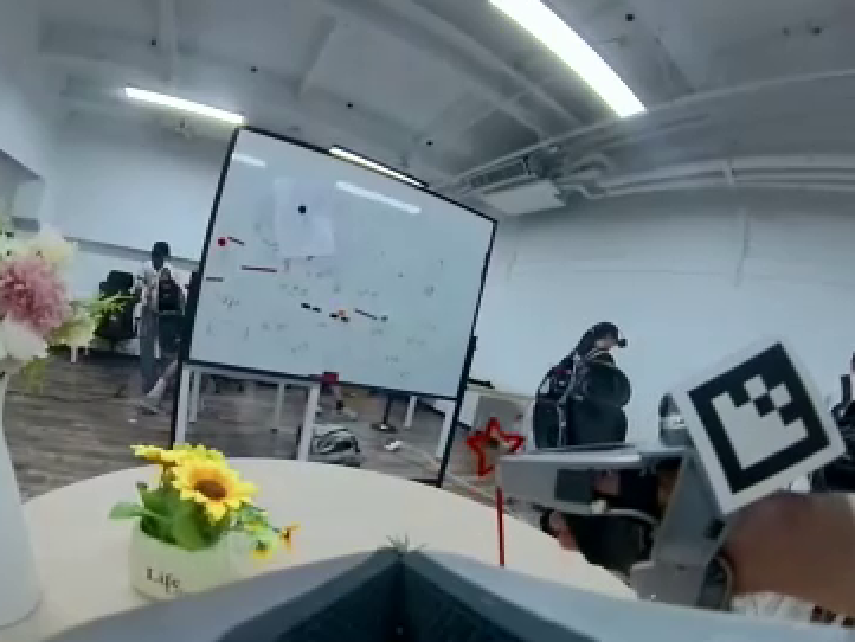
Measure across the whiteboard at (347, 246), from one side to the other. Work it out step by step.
True size ~ 83.9 cm
Edge pixels: (319, 376), (365, 170)
Apparent size = sqrt((365 - 319)**2 + (376 - 170)**2) = 211 px
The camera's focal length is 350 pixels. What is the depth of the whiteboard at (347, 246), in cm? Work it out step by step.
Distance from the camera = focal length * true size / apparent size = 350 * 83.9 / 211 = 139.2 cm
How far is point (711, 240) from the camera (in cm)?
227.7
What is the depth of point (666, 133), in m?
2.355
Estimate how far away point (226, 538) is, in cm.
34.6
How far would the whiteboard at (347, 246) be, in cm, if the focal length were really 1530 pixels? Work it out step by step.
Distance from the camera = focal length * true size / apparent size = 1530 * 83.9 / 211 = 608.4 cm
